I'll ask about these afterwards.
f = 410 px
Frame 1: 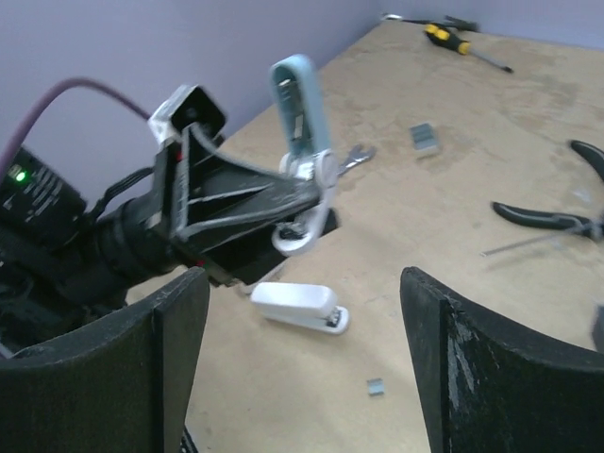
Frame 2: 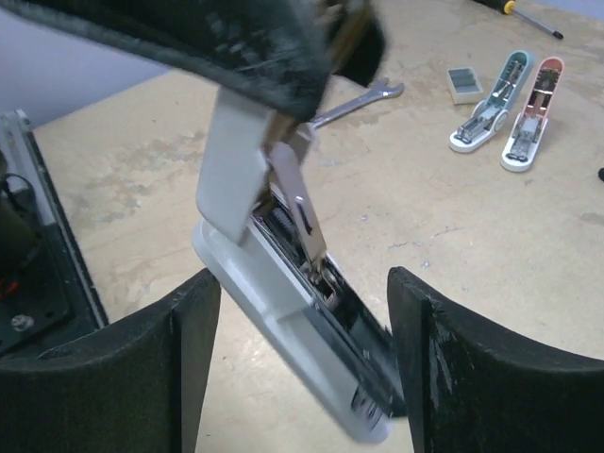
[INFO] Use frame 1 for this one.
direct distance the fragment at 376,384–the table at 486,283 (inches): 5.7
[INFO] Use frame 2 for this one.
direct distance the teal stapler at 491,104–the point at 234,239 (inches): 15.2
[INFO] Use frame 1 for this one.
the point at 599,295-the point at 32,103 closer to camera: point at 599,295
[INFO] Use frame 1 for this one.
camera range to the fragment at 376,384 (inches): 14.6
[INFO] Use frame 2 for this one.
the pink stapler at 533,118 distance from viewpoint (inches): 15.4
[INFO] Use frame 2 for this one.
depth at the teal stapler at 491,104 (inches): 16.5
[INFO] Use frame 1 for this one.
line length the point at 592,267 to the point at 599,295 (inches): 1.2
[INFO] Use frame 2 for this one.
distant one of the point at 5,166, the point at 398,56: point at 398,56
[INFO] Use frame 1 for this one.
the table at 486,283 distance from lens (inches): 15.5
